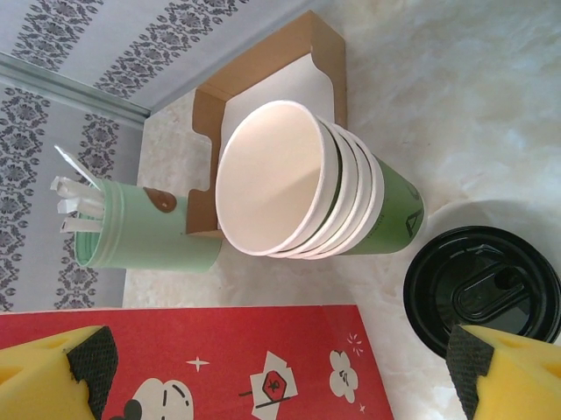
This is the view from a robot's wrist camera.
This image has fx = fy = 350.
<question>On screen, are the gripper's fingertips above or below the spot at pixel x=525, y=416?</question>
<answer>above</answer>
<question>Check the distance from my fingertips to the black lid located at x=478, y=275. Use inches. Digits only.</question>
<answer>7.6</answer>
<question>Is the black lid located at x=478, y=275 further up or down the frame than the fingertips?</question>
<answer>up</answer>
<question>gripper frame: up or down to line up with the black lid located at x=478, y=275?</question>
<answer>down</answer>
